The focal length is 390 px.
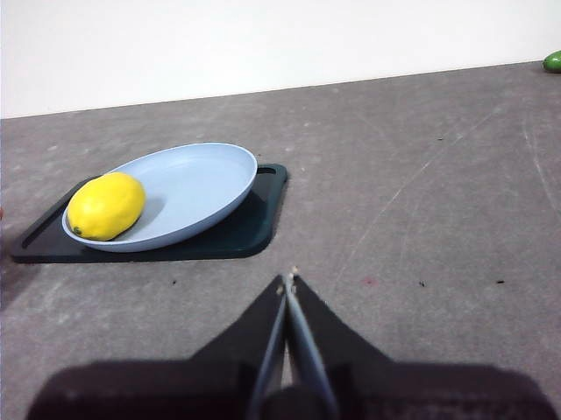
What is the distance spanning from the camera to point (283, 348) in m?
0.115

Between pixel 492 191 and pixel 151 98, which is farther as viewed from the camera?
pixel 151 98

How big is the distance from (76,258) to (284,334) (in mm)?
328

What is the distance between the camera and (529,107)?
1.708ft

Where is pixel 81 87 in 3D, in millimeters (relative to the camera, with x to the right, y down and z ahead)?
(-423, -252, 819)

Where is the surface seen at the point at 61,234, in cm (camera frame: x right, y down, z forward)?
(-23.4, 2.7, 41.3)

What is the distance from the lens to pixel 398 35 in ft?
2.254

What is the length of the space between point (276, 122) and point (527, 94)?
359mm

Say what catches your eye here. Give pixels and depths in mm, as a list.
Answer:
- plate (202, 187): 435 mm

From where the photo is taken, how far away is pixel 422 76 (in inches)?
27.55

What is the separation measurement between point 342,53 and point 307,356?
0.706 meters

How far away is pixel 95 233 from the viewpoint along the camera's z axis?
0.354 metres

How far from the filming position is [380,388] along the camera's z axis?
54 millimetres

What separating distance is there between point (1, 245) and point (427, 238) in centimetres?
43.4

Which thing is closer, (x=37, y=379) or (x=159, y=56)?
(x=37, y=379)

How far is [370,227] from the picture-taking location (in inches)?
14.06

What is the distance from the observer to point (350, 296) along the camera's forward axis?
29.2 centimetres

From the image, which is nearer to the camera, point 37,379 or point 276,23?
point 37,379
